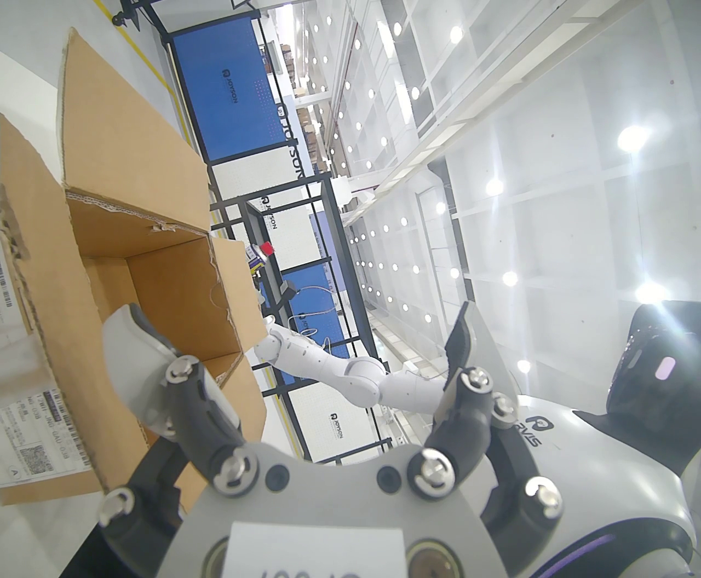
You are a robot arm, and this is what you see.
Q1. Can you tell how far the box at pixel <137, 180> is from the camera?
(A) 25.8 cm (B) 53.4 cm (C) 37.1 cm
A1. (A) 25.8 cm

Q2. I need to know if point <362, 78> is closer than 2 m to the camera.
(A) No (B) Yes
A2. (A) No

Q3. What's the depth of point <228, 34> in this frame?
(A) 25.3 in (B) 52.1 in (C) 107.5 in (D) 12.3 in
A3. (C) 107.5 in

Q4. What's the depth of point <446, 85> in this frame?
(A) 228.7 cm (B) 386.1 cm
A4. (B) 386.1 cm

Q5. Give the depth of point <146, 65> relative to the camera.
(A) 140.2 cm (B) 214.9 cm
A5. (B) 214.9 cm

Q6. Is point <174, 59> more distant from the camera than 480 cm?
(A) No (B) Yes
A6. (A) No

